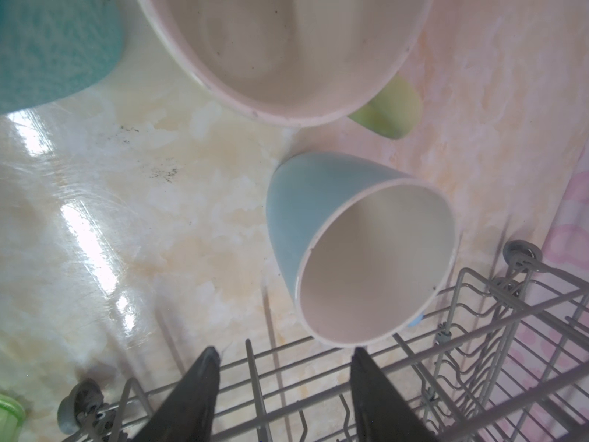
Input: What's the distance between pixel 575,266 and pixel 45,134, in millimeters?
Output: 574 millimeters.
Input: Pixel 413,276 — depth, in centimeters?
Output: 14.1 centimeters.
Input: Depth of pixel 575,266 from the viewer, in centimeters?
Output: 35.2 centimeters.
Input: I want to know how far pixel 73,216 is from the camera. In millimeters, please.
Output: 154 millimeters.
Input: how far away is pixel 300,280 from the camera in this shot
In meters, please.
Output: 0.098 meters.
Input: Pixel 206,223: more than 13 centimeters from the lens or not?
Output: Yes.
